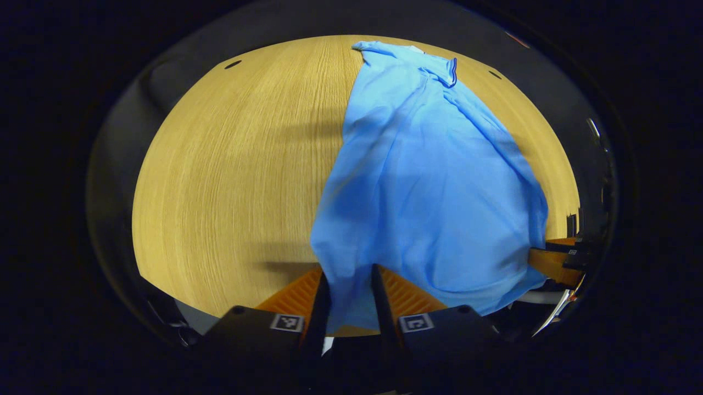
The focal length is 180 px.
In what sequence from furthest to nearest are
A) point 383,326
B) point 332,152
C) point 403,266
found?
point 332,152 → point 403,266 → point 383,326

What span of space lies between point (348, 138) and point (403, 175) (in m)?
0.071

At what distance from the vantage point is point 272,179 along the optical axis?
16.8 centimetres

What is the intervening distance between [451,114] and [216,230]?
1.096ft

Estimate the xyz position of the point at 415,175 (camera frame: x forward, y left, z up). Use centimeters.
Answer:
(16.2, -6.3, 2.8)

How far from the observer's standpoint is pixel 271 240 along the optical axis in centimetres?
15.3

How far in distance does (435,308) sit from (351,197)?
118 mm

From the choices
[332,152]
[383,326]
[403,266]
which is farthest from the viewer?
[332,152]

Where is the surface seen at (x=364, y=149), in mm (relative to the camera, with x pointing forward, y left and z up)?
(167, -13, 59)

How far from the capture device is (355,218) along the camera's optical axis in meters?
0.148

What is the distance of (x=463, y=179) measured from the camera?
159 millimetres

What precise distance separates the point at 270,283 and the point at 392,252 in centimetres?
12.3

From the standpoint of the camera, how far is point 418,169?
16.3cm

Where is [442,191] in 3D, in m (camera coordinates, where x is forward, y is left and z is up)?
(0.157, -0.090, 0.011)

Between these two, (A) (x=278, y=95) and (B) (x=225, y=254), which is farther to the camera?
(A) (x=278, y=95)

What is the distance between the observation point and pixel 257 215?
15.9cm

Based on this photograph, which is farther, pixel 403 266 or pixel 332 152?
pixel 332 152

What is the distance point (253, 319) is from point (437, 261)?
154 mm

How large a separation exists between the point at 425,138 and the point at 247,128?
223 mm

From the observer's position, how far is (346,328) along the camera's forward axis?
13.1 cm

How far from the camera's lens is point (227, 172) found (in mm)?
171

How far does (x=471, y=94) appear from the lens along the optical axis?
0.591 ft

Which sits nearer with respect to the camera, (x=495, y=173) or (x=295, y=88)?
(x=495, y=173)
